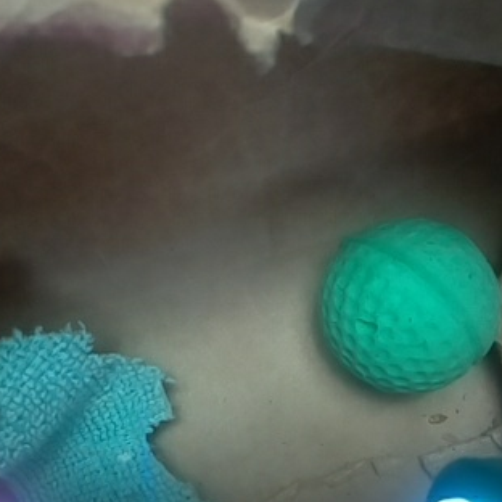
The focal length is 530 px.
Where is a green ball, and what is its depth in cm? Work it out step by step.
Pixel: (412, 303)
Edge pixels: (319, 306), (501, 306)
Apparent size = 501 - 319 = 182 px
Actual size ~ 3.9 cm
Distance from the camera = focal length * actual size / apparent size = 530 * 3.9 / 182 = 11.4 cm
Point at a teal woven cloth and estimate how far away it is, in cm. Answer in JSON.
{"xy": [41, 446], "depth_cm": 11.8}
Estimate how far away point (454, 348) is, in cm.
11.0
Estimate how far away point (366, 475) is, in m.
0.139
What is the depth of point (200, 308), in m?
0.148
